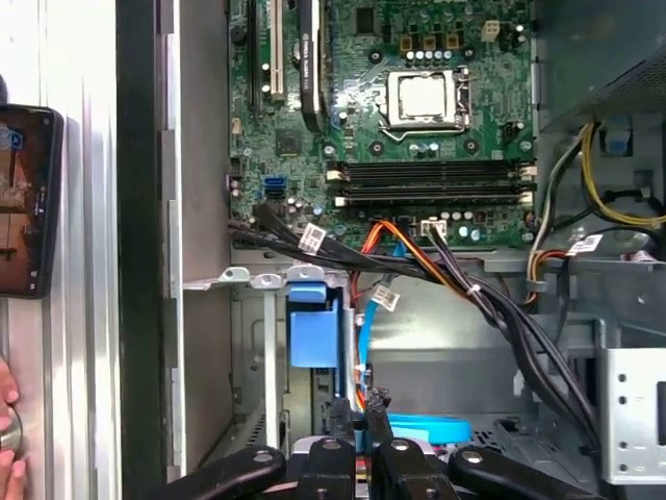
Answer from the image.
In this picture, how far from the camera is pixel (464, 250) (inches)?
The camera is 13.2 in from pixel (464, 250).

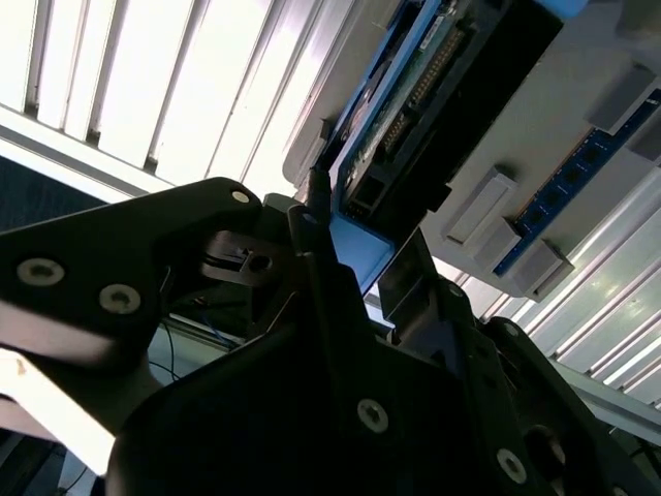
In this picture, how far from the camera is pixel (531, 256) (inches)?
The camera is 11.4 in from pixel (531, 256).

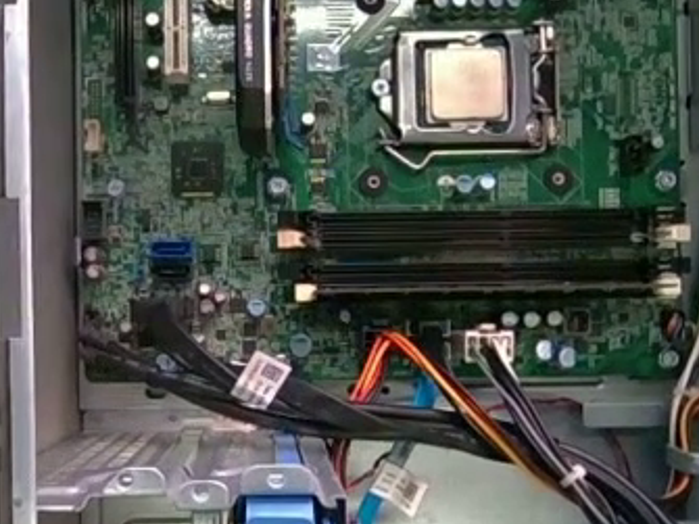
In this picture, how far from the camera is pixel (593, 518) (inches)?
The camera is 11.1 in from pixel (593, 518).

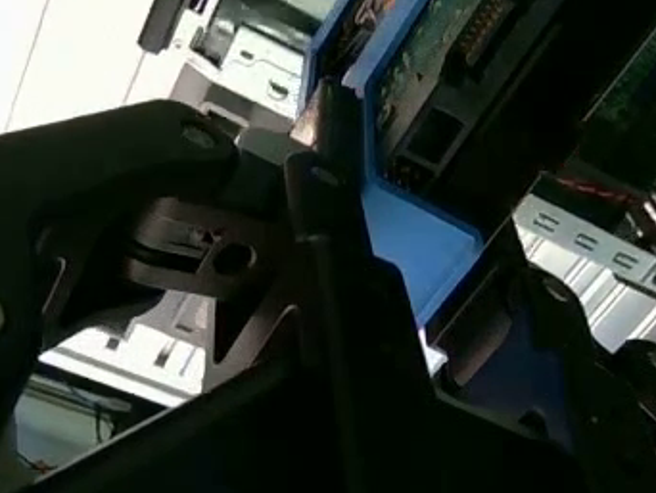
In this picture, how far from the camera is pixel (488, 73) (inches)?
The camera is 5.0 in from pixel (488, 73).

